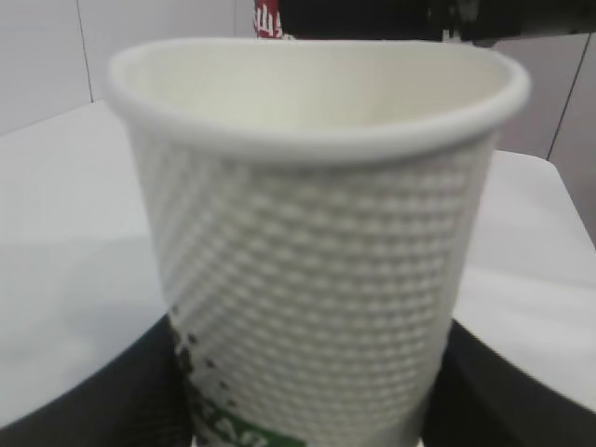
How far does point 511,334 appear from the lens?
28.2 centimetres

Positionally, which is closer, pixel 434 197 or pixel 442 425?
pixel 434 197

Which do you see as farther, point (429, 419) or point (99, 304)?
point (99, 304)

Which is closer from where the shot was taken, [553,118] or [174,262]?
[174,262]

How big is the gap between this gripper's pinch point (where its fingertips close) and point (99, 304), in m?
0.20

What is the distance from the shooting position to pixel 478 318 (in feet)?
0.96

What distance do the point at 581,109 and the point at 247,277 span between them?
1578 millimetres

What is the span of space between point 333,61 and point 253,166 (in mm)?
73

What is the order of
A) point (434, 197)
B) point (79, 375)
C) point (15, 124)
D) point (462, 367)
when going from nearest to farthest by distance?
point (434, 197) < point (462, 367) < point (79, 375) < point (15, 124)

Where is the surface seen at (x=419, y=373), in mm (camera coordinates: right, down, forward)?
(21, 29, 82)

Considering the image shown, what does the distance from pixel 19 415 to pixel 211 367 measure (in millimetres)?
187

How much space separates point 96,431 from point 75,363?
0.20 meters

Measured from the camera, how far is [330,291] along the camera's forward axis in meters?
0.06

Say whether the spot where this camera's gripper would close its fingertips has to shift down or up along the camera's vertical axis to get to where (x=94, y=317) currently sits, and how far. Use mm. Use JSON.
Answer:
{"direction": "down", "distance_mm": 32}

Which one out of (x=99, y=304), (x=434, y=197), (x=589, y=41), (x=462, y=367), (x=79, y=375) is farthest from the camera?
(x=589, y=41)

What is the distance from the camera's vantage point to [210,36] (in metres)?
0.88

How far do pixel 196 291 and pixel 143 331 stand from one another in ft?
0.70

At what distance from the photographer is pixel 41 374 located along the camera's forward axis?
23.2 centimetres

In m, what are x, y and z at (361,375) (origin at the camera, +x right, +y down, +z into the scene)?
(0.010, 0.026, 0.072)

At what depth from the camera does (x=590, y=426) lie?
0.07m

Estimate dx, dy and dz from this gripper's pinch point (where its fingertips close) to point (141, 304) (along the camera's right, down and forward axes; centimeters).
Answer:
(-9.9, 2.7, 16.2)

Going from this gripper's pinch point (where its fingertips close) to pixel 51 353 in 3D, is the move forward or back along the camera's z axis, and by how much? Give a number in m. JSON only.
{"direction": "forward", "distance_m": 0.124}

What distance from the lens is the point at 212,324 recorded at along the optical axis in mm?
72

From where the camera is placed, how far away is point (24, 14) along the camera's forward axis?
0.50 meters

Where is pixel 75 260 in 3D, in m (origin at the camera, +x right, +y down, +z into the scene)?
(-0.152, 0.036, 0.316)

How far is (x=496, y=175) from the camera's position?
1.646 ft

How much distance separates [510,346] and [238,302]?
256mm
